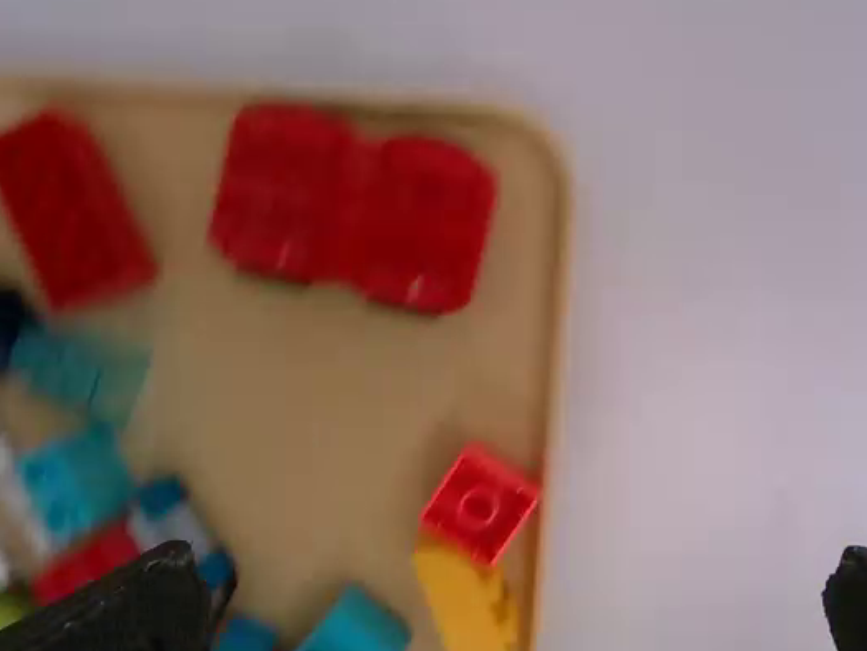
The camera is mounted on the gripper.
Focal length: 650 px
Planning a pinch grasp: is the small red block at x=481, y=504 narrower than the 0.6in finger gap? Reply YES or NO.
NO

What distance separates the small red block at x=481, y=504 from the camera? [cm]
23.1cm

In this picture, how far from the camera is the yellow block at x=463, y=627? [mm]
222mm

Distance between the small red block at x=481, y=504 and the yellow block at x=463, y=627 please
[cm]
4.2cm

